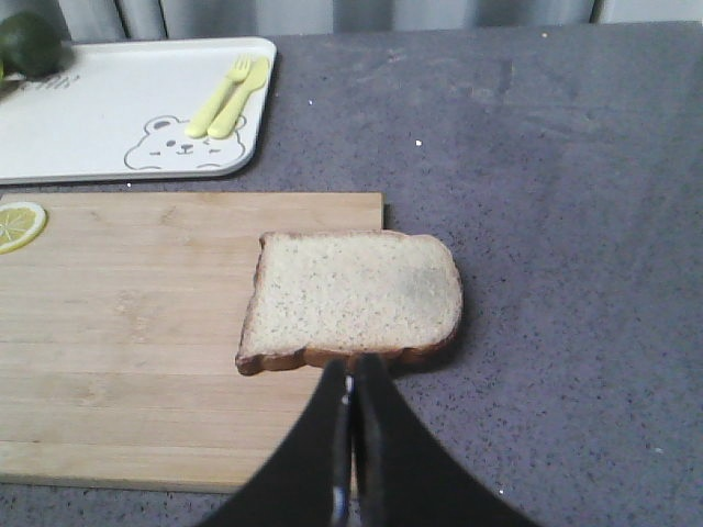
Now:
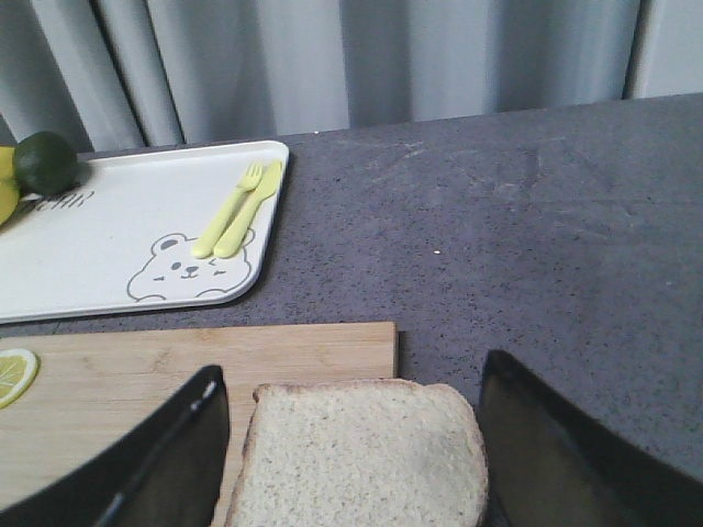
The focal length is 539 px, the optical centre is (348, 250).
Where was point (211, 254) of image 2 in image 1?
[205, 134]
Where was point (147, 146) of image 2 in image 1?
[129, 38]
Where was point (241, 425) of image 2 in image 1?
[248, 266]
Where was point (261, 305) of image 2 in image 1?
[257, 180]
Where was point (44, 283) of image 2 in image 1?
[39, 152]
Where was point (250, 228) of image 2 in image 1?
[242, 115]
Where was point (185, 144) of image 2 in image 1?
[168, 38]
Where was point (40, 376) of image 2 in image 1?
[49, 225]
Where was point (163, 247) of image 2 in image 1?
[156, 127]
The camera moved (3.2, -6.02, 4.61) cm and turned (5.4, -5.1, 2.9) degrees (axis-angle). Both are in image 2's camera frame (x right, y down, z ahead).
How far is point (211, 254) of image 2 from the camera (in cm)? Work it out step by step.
Same point in image 1: (205, 134)
Lens distortion: small
Corrected for the turn = (205, 134) rotated by (-5.4, 5.1, -2.9) degrees = (253, 194)
Shift in y = 194 − 254 = -60 px
Pixels from centre = 194 − 250 = -56 px
Depth = (focal length × move down − pixels from centre × move ahead) / shift = (539 × (-6.02) − (-56) × 4.61) / (-60) = (-3244.78 − (-258.16)) / (-60) = -2986.62 / (-60) = 49.8 cm
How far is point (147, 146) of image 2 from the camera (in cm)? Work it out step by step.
Same point in image 1: (129, 38)
Lens distortion: small
Corrected for the turn = (129, 38) rotated by (-5.4, 5.1, -2.9) degrees = (180, 110)
Shift in y = 110 − 146 = -36 px
Pixels from centre = 110 − 250 = -140 px
Depth = (focal length × move down − pixels from centre × move ahead) / shift = (539 × (-6.02) − (-140) × 4.61) / (-36) = (-3244.78 − (-645.4)) / (-36) = -2599.38 / (-36) = 72.2 cm
